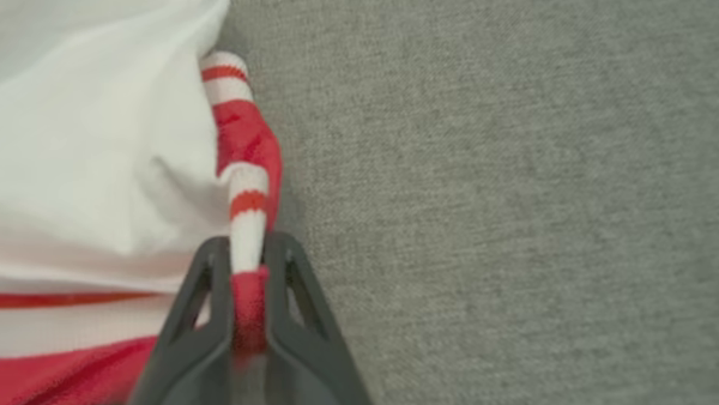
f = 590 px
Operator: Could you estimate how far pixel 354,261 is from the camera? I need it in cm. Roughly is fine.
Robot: 12
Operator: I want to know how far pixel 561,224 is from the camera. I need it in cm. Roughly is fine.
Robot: 13
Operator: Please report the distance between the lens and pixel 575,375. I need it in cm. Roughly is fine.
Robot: 11
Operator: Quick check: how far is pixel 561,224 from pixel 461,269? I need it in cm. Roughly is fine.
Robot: 2
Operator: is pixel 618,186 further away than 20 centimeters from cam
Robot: Nope
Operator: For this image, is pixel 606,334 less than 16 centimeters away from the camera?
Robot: Yep
